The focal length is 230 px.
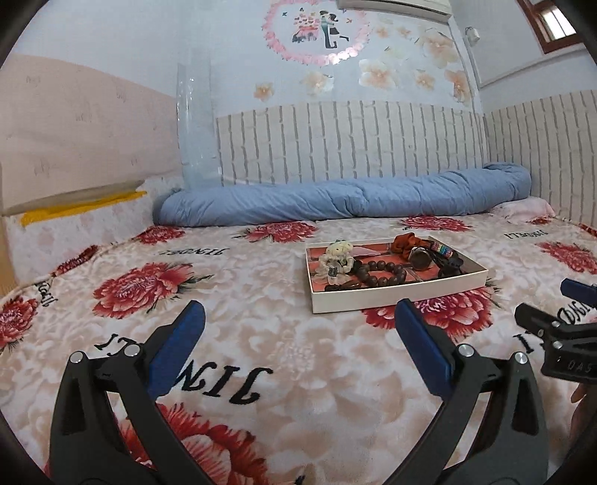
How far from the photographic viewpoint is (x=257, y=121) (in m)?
1.266

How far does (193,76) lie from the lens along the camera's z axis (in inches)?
46.21

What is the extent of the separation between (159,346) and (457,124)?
1.727m

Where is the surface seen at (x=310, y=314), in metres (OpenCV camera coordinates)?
(0.018, 0.113, 0.326)

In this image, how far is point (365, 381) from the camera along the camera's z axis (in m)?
0.197

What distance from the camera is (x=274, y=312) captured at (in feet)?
1.102

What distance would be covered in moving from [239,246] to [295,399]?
0.542 m

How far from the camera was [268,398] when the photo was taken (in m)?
0.184

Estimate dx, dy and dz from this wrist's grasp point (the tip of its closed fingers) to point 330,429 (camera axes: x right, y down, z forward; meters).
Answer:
(0.027, 0.128, 0.013)

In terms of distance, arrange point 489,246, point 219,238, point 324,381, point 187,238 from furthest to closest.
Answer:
point 187,238 → point 219,238 → point 489,246 → point 324,381

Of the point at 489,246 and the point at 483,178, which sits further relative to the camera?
the point at 483,178

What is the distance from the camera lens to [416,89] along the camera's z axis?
3.625ft

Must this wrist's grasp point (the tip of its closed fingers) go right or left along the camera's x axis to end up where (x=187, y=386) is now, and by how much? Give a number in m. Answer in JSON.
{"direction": "left", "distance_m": 0.120}

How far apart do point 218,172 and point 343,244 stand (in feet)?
3.724

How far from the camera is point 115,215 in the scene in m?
0.747

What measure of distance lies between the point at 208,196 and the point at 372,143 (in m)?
0.963

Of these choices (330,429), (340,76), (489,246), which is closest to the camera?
(330,429)

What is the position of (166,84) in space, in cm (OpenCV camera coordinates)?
(-81.0, -94.4, 101.5)

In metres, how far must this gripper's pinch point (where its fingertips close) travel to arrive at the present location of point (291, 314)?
0.213

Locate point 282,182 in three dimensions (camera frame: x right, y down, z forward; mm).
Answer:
(-94, -328, 1360)

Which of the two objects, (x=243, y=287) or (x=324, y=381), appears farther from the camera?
(x=243, y=287)

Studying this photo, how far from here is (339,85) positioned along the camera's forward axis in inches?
45.68

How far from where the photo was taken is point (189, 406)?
164mm

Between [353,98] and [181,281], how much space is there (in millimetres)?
1319

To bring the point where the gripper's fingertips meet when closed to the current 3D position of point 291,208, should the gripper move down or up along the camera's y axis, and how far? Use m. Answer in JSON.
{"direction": "up", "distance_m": 0.153}

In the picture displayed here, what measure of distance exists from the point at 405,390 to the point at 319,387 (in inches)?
3.45

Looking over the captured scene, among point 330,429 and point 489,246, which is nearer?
point 330,429
